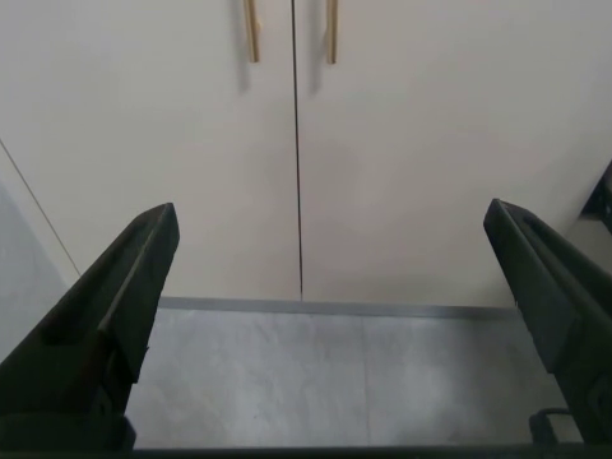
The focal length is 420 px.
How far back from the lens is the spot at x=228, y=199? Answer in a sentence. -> From the lens, the spot at x=228, y=199 is about 25.5 inches away.
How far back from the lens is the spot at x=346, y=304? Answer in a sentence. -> From the lens, the spot at x=346, y=304 is about 35.8 inches away.
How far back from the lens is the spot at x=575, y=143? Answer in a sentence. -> From the lens, the spot at x=575, y=143 is about 21.7 inches away.
